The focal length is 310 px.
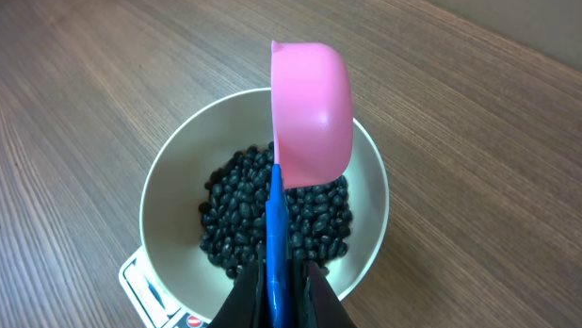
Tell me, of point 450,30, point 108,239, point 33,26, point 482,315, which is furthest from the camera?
point 33,26

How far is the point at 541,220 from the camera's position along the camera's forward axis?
263 mm

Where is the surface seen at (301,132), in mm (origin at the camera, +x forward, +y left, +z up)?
(119, -4, 12)

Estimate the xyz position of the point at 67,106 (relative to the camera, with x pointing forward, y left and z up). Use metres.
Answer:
(0.406, 0.305, 0.079)

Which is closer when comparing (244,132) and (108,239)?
(244,132)

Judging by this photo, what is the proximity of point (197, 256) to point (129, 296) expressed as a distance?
96 mm

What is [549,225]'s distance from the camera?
0.856ft

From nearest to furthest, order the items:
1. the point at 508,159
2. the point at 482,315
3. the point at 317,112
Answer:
the point at 317,112 < the point at 482,315 < the point at 508,159

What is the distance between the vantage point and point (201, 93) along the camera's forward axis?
1.244 ft

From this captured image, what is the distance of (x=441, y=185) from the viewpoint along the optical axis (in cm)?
28.8

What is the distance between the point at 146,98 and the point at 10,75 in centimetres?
25.1

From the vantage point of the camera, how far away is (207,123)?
244 mm

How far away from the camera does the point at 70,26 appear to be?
481 mm

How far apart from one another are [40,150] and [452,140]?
0.486 metres

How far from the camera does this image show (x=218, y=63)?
39.7 centimetres

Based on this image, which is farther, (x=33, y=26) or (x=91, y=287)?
(x=33, y=26)

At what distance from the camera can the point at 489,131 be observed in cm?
30.3

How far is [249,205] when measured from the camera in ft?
0.778

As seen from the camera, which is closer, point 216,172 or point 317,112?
point 317,112

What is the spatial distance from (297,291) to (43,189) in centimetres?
40.5

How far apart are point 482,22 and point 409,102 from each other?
0.463 feet

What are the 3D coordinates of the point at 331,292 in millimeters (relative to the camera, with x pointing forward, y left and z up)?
(72, -9, -30)

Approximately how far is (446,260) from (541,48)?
25.6cm
